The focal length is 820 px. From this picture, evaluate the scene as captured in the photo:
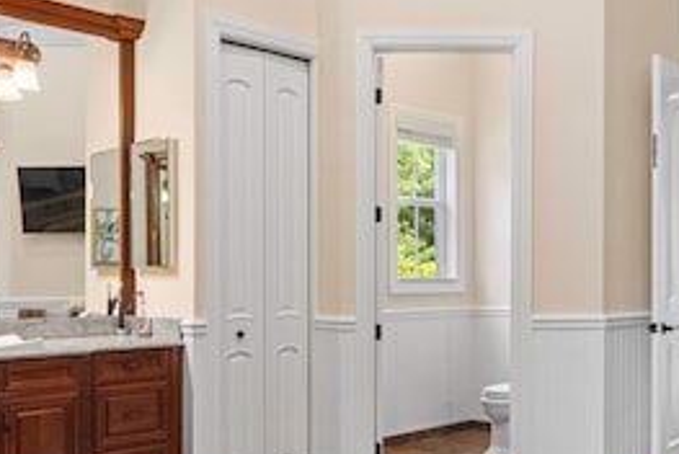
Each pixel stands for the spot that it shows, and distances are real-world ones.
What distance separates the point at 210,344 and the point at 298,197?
2.79 ft

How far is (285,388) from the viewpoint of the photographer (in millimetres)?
4033

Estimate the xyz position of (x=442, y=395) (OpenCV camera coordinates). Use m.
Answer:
(0.73, 1.19, 5.66)

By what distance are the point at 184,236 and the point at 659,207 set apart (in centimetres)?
231

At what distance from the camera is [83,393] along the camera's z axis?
345 cm

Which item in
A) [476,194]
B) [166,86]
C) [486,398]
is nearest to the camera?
[166,86]

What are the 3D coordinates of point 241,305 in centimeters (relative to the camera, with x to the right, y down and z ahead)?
(-44, 38, 390)

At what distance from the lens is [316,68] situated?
13.9ft

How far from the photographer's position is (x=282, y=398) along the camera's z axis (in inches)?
158

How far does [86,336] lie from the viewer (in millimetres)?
3883

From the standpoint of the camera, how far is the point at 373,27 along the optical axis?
412 centimetres

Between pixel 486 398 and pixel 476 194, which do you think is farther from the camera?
pixel 476 194

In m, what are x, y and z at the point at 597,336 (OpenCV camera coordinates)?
(1.28, 0.54, 3.91)

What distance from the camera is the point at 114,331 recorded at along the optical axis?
3.95m

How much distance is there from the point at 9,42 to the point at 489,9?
220 cm

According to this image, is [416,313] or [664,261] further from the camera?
[416,313]

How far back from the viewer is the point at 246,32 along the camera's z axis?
3.96 m

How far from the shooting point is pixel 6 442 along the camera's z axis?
3.24 metres

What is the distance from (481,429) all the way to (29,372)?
3.31 m

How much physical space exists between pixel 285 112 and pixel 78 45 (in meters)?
0.99

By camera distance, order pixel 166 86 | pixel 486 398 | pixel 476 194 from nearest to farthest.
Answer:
pixel 166 86, pixel 486 398, pixel 476 194

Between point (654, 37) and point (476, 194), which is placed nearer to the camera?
point (654, 37)

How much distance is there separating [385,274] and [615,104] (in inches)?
80.2
